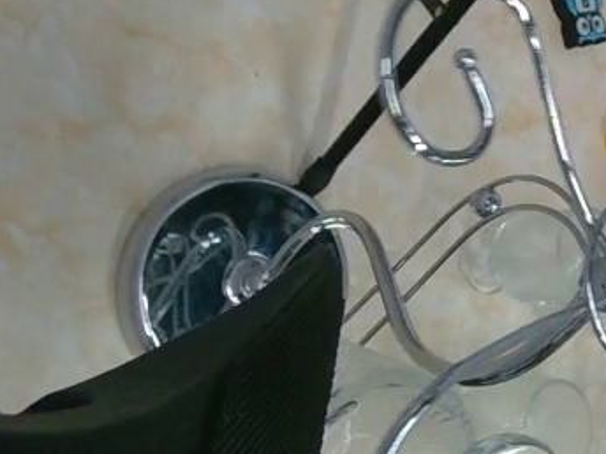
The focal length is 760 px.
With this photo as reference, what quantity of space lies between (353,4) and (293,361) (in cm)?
49.8

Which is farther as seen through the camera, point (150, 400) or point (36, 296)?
point (36, 296)

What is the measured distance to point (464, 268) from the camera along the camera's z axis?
1.977 ft

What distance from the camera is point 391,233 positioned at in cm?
57.5

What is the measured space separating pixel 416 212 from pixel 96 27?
0.837 feet

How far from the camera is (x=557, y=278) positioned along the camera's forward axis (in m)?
0.64

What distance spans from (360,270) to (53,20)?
252 millimetres

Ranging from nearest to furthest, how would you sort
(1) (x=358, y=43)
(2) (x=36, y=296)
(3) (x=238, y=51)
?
(2) (x=36, y=296), (3) (x=238, y=51), (1) (x=358, y=43)

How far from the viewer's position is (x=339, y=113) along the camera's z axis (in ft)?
1.84

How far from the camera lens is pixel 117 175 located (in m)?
0.49

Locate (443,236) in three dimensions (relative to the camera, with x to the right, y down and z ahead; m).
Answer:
(0.110, 0.008, 0.597)

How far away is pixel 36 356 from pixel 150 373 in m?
0.40

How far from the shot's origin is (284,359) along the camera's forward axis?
0.343 feet

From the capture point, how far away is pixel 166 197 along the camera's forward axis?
0.49m

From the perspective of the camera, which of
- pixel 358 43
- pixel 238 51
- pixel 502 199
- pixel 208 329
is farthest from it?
pixel 502 199

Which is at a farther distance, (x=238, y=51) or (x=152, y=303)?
(x=238, y=51)

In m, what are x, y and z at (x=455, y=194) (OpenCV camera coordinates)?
(0.122, -0.025, 0.605)

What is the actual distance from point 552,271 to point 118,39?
0.38 meters

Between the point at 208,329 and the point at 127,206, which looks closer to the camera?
the point at 208,329

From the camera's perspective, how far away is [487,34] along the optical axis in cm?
63.3

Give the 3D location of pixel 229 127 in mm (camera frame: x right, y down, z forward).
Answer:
(-45, -66, 521)

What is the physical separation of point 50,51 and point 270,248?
0.563 ft

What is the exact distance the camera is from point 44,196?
470 mm
